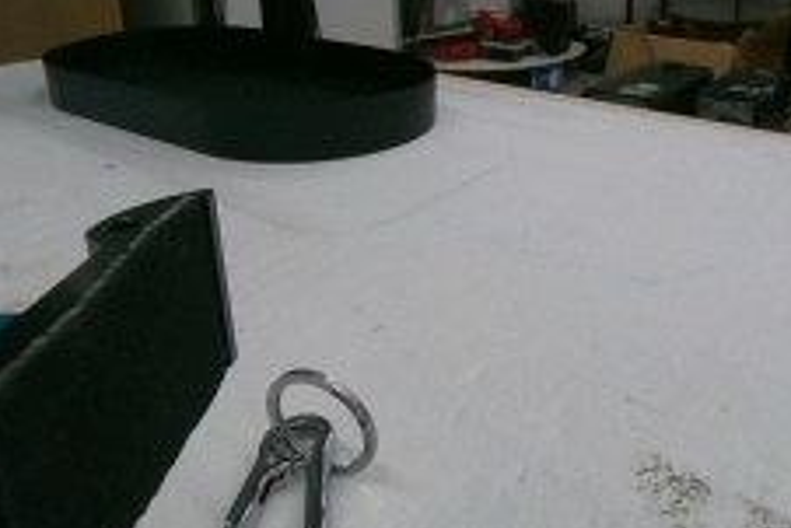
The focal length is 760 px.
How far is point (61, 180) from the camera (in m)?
0.369
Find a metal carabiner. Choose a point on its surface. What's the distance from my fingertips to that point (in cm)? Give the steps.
Where the fingertips would meet: at (563, 246), depth ≈ 11.2 cm
Metal carabiner: at (295, 456), depth ≈ 18.4 cm
Forward = object depth - fingertip depth = 18.4 - 11.2 = 7.2 cm
Right of the fingertips ≈ -5.9 cm
Down from the fingertips ≈ 5.6 cm
Total distance = √(forward² + right² + down²) = √(7.2² + (-5.9)² + 5.6²) = 10.9 cm
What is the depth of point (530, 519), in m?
0.171
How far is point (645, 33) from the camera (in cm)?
269.4
